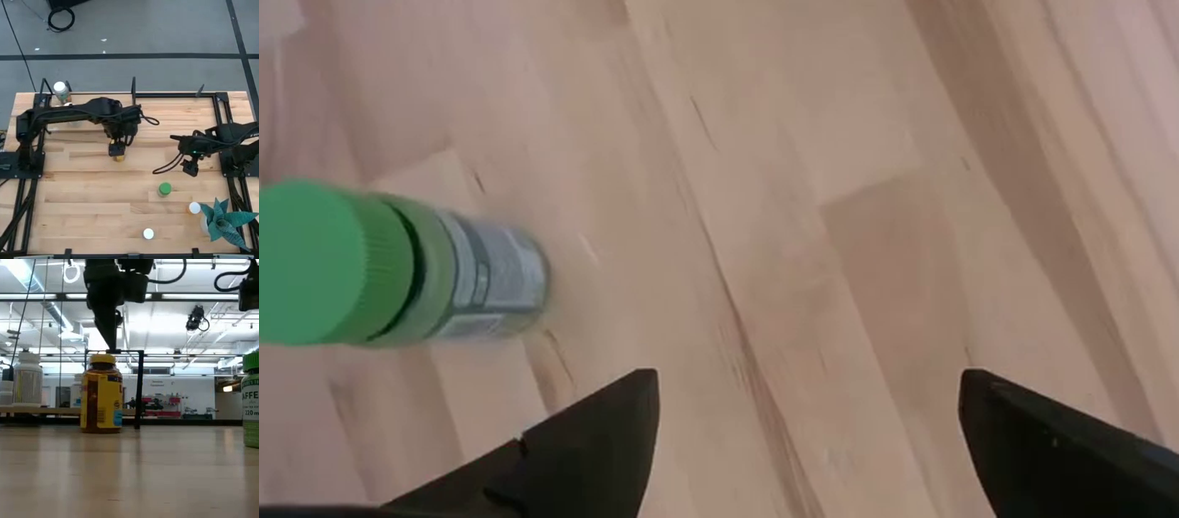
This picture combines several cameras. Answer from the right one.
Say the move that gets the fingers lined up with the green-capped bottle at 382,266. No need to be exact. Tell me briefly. 11 centimeters left and 1 centimeter up.
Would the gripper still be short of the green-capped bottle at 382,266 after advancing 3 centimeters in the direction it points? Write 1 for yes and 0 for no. 1
